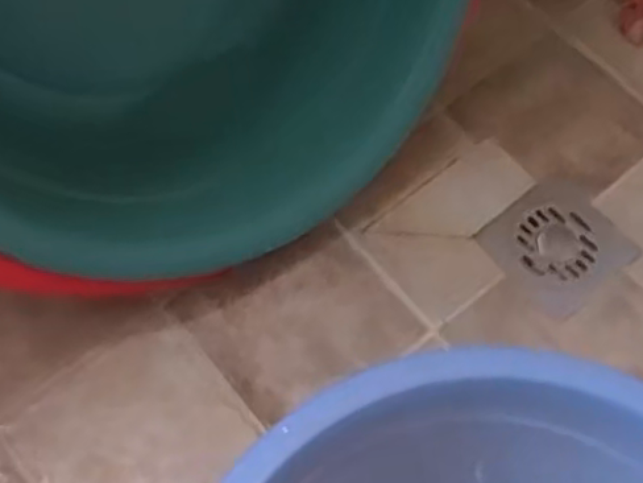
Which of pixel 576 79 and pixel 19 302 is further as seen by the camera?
pixel 576 79

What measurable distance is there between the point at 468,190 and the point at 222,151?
0.21 m

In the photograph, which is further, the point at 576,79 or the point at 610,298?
the point at 576,79

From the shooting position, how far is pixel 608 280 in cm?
67.7

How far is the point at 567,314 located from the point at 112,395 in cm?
35.8

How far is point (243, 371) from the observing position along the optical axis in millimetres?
634

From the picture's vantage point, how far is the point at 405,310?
656mm

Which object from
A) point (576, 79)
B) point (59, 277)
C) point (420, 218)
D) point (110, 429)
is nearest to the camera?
point (59, 277)

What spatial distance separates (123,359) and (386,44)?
0.32 meters

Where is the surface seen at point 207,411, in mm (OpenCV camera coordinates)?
(-84, 125, 625)

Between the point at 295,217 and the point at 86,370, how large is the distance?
19.5 centimetres

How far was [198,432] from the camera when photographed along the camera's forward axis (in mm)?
622

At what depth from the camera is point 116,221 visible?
22.88 inches

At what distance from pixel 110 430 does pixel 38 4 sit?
328 mm

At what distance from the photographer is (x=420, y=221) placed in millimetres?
692

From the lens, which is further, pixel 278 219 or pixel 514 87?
pixel 514 87

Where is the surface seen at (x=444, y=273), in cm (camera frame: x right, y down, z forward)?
(9.9, 2.6, 67.5)

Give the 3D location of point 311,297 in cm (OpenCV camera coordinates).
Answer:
(-0.8, 4.4, 65.7)

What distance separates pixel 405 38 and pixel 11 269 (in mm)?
341

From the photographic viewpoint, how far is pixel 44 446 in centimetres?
61.3

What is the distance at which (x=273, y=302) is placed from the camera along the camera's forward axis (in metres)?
0.66

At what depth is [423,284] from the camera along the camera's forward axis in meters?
0.67

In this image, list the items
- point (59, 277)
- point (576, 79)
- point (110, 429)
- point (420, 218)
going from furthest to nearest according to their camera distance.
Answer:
point (576, 79) > point (420, 218) > point (110, 429) > point (59, 277)
